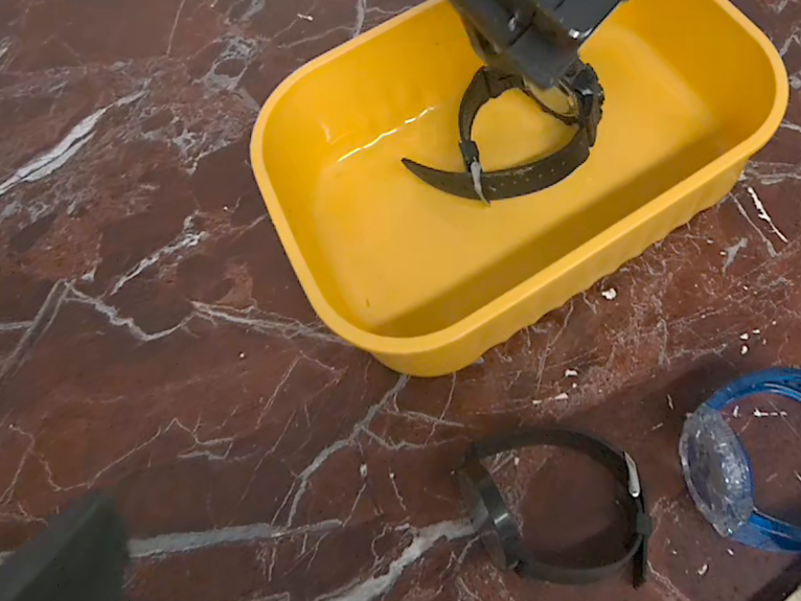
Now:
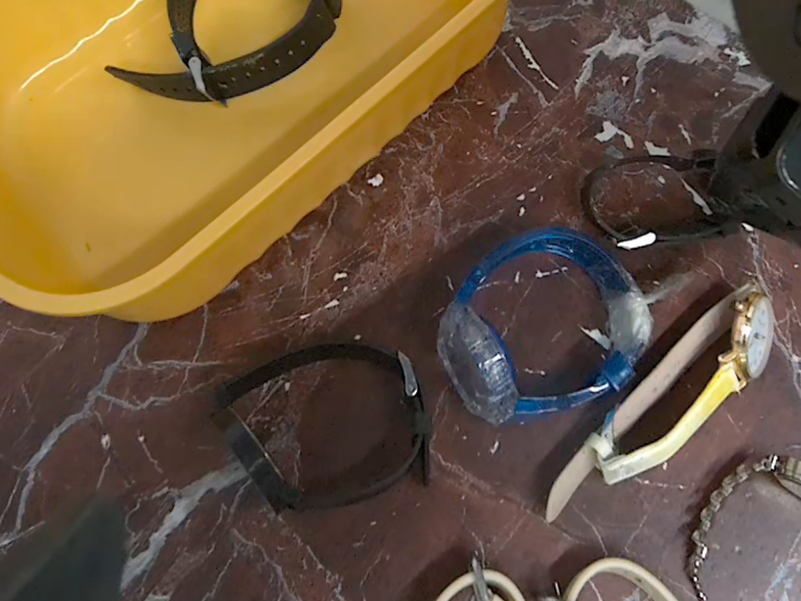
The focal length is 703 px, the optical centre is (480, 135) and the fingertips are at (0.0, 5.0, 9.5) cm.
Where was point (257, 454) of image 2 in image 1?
[499, 511]
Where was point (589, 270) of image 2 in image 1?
out of view
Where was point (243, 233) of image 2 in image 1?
[509, 316]
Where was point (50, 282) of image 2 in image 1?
[355, 321]
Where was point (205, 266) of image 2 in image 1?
[474, 336]
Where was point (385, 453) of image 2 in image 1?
[600, 544]
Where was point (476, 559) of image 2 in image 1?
out of view
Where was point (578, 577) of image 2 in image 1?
out of view
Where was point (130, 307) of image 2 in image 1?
[406, 358]
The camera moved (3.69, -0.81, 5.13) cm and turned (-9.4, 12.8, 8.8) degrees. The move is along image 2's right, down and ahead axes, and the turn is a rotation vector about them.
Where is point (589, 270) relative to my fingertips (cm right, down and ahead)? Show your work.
Same point in image 1: out of view, so can't triangulate
Estimated depth ≈ 29.1 cm
Right of the camera ≈ 4.5 cm
Down from the camera ≈ 5.2 cm
From the fingertips = (right, down, depth) - fingertips = (4.5, 5.2, 29.1) - (0.0, 5.0, 9.5) = (4.5, 0.2, 19.6) cm
Is that point where the fingertips would close? no
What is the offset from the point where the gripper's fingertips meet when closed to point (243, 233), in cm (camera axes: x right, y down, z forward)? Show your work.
Same point in image 1: (509, 316)
Lens distortion: small
Corrected for the turn = (509, 316) rotated by (9.4, -12.8, -8.8) degrees = (371, 204)
Shift in x = 371 - 243 = 128 px
Pixels from centre = 371 - 480 = -109 px
Depth = (focal length * move right - pixels from centre * move ahead) / shift = (703 * 3.69 - (-109) * 5.13) / 128 = (2594.07 - (-559.17)) / 128 = 3153.24 / 128 = 24.6 cm
Right of the camera ≈ -8.3 cm
Down from the camera ≈ 3.2 cm
From the fingertips = (right, down, depth) - fingertips = (-8.3, 3.2, 24.6) - (0.0, 5.0, 9.5) = (-8.3, -1.8, 15.1) cm
Is that point where the fingertips would close? no
